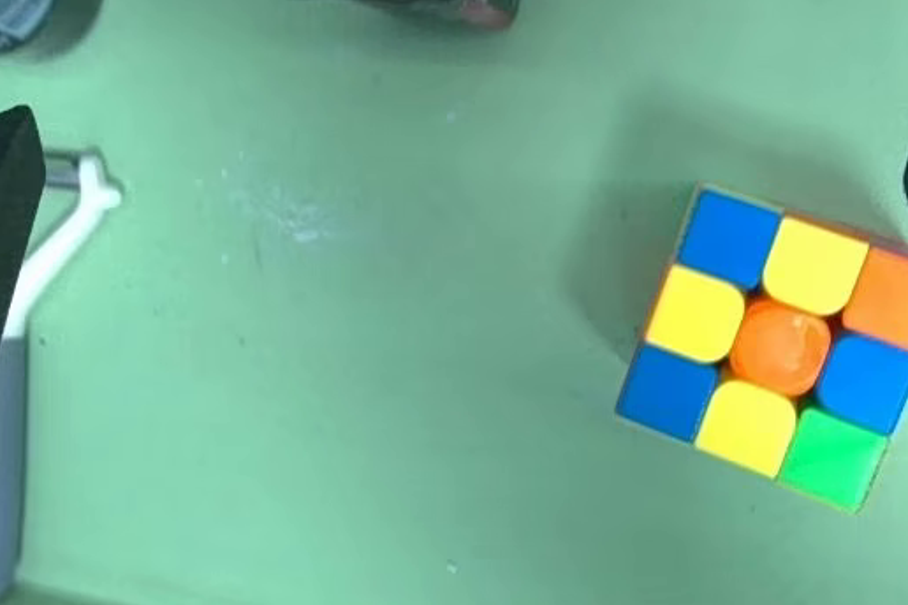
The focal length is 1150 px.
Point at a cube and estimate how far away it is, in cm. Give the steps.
Location: (796, 313)
Edges: (736, 465), (831, 223)
Span in pixels = sqrt((831 - 736)^2 + (465 - 223)^2) = 260 px
True span ≈ 5.6 cm
Depth = focal length * true span / span in pixels = 1150 * 5.6 / 260 = 24.8 cm
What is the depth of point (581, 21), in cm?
30.9
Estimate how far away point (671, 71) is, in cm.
30.2
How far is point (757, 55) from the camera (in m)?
0.296
